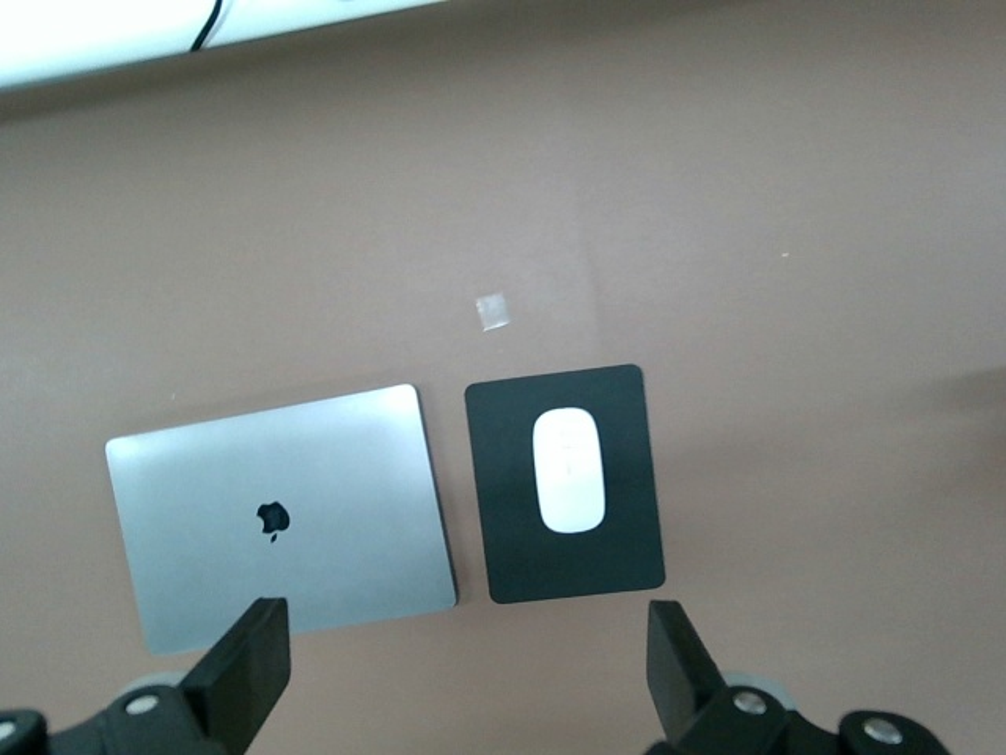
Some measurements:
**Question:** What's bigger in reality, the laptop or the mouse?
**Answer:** The laptop

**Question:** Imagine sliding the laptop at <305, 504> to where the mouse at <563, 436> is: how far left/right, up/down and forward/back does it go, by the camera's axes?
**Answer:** 0.237 meters right / 0.063 meters up / 0.008 meters back

